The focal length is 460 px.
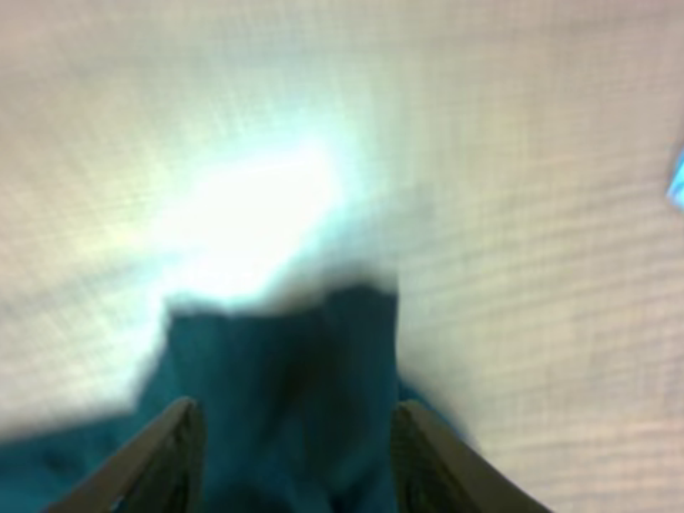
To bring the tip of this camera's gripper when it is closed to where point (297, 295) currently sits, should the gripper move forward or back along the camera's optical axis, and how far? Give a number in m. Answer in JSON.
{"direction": "forward", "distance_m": 0.130}

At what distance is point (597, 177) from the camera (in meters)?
0.242

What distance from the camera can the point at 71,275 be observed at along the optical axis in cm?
21.3

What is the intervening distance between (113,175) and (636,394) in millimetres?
278

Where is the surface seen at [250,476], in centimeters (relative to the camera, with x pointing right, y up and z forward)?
(-4.4, -10.6, 21.8)

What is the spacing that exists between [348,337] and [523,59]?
16.5 cm

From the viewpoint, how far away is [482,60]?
0.782 feet

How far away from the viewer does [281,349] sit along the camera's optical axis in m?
0.222

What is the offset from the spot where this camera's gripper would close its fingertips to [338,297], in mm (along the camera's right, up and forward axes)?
(8, 15, 132)

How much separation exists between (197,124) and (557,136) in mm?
179

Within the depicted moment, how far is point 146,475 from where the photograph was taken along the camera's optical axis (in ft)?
0.200

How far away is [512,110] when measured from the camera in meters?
0.239

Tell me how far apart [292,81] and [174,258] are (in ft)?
0.345

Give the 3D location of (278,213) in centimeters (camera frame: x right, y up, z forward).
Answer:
(-3.1, 2.1, 22.5)

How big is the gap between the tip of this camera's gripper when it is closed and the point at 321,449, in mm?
141

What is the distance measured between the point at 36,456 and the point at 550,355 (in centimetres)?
25.4

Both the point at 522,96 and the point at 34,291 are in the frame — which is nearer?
the point at 34,291

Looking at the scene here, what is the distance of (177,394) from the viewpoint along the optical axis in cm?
21.6

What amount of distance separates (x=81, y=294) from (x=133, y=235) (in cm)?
3.8

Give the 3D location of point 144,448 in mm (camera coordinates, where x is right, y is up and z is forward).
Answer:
(-30, -29, 67)

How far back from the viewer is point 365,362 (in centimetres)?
22.6

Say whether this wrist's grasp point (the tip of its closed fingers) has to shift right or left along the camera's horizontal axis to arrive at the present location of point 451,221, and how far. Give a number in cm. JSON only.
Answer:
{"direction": "right", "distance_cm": 6.3}

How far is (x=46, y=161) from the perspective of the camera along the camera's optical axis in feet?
0.699
